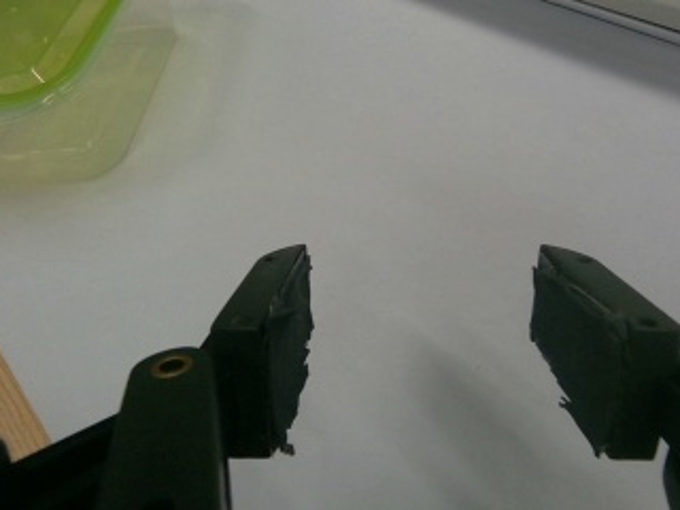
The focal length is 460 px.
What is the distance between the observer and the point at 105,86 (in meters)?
0.259

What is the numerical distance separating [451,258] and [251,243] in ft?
0.253

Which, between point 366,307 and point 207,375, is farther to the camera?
point 366,307

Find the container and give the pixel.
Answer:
[20, 64]

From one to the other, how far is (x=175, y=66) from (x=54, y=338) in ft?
0.523

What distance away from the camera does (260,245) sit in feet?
0.602

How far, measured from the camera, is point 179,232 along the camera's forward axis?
0.193 meters

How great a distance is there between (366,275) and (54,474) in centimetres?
11.6

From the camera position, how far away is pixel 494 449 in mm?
129

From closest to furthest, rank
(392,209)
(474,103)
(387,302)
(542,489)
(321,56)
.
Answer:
(542,489)
(387,302)
(392,209)
(474,103)
(321,56)

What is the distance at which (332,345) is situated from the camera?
155mm

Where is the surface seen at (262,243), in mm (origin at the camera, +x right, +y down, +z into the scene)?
(-30, -5, 184)

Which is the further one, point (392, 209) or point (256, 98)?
point (256, 98)

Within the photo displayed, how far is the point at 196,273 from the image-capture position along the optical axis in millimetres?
181

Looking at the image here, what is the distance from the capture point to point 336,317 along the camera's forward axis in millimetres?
161

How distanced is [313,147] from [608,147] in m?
0.127

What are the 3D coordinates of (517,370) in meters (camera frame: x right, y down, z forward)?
(0.056, 0.036, 0.140)

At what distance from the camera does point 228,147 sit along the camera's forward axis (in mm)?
218
